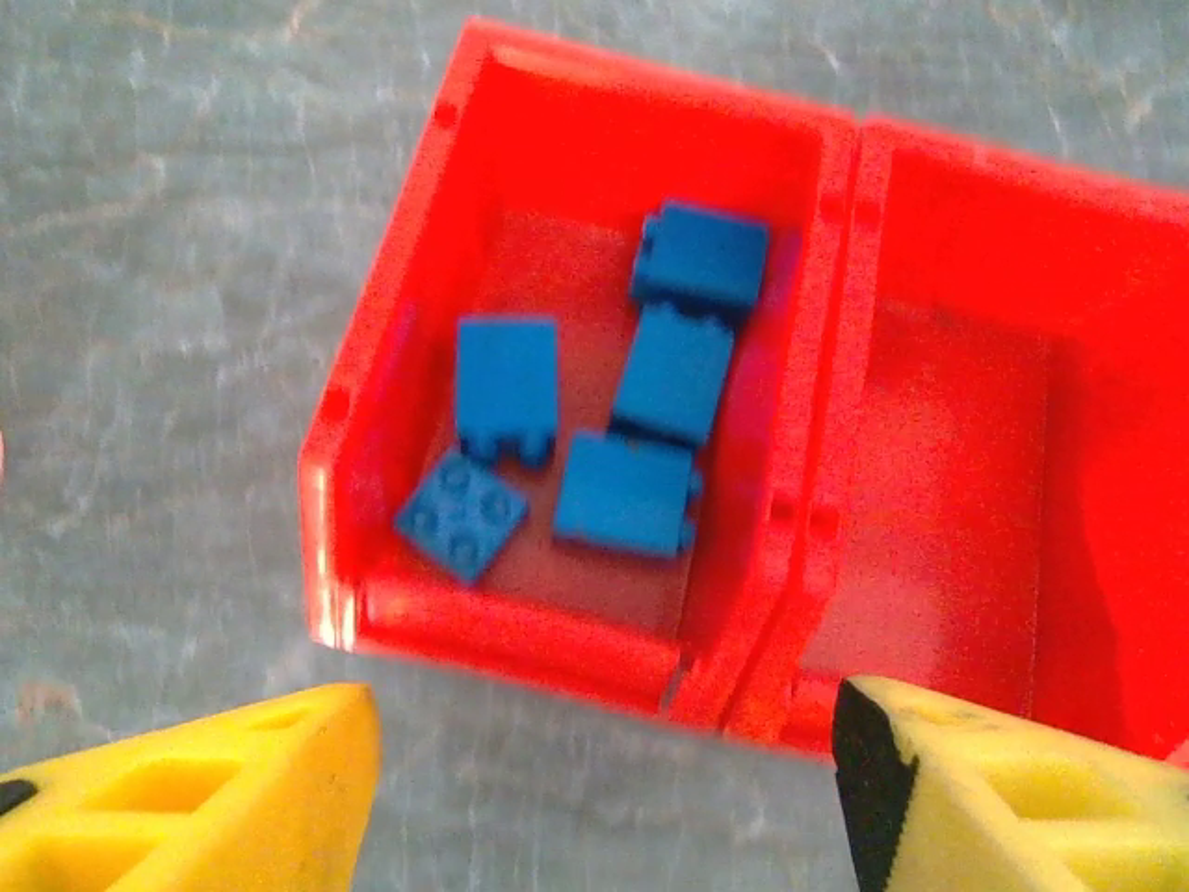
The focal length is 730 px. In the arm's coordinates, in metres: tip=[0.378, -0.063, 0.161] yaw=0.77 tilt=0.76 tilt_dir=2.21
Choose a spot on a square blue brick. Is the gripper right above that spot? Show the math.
Square blue brick: at (675, 372)
Going straight down, the gripper lands at: (550, 695)
Gap right in the image ≈ 0.040 m
Gap up in the image ≈ 0.098 m
Image right, in the arm's axes = (cos(yaw), sin(yaw)) = (cos(0.77), sin(0.77)) = (0.718, 0.696)
Image up, in the arm's axes = (-sin(yaw), cos(yaw)) = (-0.696, 0.718)
Move = gap right × image right + gap up × image up = 0.040 × (0.718, 0.696) + 0.098 × (-0.696, 0.718) = (-0.039, 0.098) m
New position = tip + move = (0.378, -0.063) + (-0.039, 0.098) = (0.339, 0.035) m
Distance to move = √((-0.039)² + 0.098²) = 0.105 m
Lined up (within 0.02 m)? 0.105 ≥ 0.02, so no
